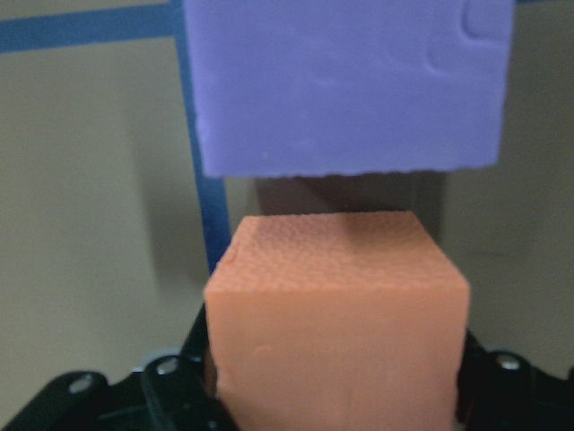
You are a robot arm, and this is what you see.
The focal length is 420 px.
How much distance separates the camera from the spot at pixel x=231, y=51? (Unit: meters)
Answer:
~0.075 meters
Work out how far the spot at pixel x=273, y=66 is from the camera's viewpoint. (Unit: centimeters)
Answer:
~7.5 centimeters
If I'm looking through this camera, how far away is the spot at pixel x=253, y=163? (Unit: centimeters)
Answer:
~8.0 centimeters
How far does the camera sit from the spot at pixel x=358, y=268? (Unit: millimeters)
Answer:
~107 millimeters
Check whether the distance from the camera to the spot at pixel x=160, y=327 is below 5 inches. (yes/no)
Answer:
no
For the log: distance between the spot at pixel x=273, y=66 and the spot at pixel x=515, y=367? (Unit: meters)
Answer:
~0.094 meters
